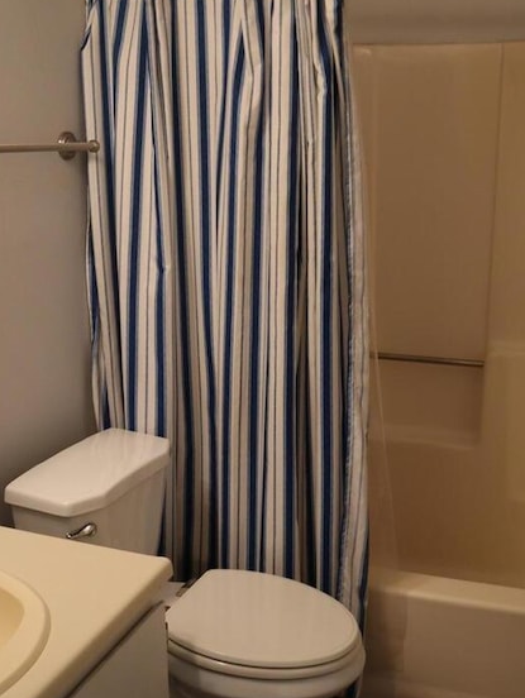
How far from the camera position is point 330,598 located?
6.22ft

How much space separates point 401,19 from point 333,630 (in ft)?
6.05

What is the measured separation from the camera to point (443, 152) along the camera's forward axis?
266 cm

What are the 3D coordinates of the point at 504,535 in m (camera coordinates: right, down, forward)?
(0.81, 0.63, 2.80)

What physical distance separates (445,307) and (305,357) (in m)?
0.89

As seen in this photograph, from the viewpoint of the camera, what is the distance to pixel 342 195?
6.34 ft

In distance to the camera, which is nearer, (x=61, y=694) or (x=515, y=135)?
(x=61, y=694)

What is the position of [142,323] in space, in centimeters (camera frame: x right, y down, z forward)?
(-29, -6, 205)

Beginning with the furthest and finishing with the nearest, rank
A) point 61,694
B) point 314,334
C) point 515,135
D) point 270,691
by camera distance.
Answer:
point 515,135 → point 314,334 → point 270,691 → point 61,694

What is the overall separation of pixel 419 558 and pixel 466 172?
132cm

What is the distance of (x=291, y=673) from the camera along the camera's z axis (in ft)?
5.52

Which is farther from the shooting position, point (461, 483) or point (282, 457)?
point (461, 483)

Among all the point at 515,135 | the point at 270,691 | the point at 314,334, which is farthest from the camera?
the point at 515,135

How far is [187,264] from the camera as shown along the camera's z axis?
6.76ft

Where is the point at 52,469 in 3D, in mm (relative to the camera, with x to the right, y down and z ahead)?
(-446, 256, 1813)

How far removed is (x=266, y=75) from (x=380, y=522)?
1.17 meters

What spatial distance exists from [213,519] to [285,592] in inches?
14.2

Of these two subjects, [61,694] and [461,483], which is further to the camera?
[461,483]

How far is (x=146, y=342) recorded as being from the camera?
205cm

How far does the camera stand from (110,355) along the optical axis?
2089 millimetres

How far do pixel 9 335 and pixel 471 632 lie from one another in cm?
133

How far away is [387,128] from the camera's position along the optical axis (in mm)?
2699

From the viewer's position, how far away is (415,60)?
8.58 feet
